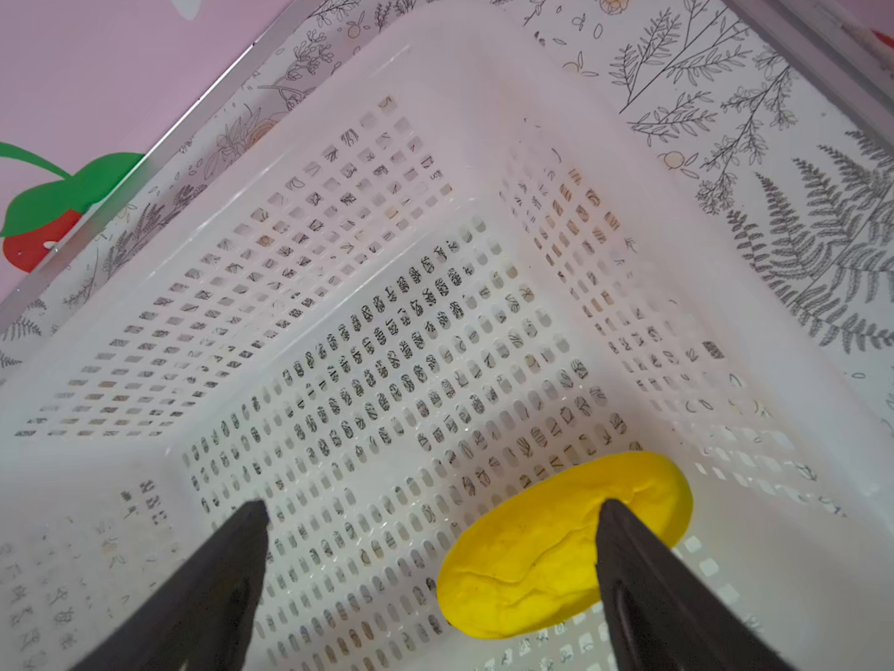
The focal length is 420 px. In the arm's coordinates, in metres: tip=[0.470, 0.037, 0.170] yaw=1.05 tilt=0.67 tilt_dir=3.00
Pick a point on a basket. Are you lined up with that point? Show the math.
Basket: pixel (441, 304)
Where the gripper would land, going straight down: (503, 420)
Error right in the image ≈ -0.034 m
Error up in the image ≈ 0.062 m
Image right, in the arm's axes = (cos(yaw), sin(yaw)) = (cos(1.05), sin(1.05)) = (0.498, 0.867)
Image up, in the arm's axes = (-sin(yaw), cos(yaw)) = (-0.867, 0.498)
Move = error right × image right + error up × image up = -0.034 × (0.498, 0.867) + 0.062 × (-0.867, 0.498) = (-0.071, 0.001) m
New position = tip + move = (0.470, 0.037) + (-0.071, 0.001) = (0.399, 0.038) m
Distance to move = √((-0.071)² + 0.001²) = 0.071 m
Lined up (within 0.02 m)? 0.071 ≥ 0.02, so no
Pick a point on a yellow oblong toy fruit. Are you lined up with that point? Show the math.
Yellow oblong toy fruit: pixel (520, 565)
Where the gripper would land, going straight down: (503, 420)
Error right in the image ≈ 0.011 m
Error up in the image ≈ -0.050 m
Image right, in the arm's axes = (cos(yaw), sin(yaw)) = (cos(1.05), sin(1.05)) = (0.498, 0.867)
Image up, in the arm's axes = (-sin(yaw), cos(yaw)) = (-0.867, 0.498)
Move = error right × image right + error up × image up = 0.011 × (0.498, 0.867) + (-0.050) × (-0.867, 0.498) = (0.049, -0.015) m
New position = tip + move = (0.470, 0.037) + (0.049, -0.015) = (0.519, 0.022) m
Distance to move = √(0.049² + (-0.015)²) = 0.051 m
Lined up (within 0.02 m)? 0.051 ≥ 0.02, so no
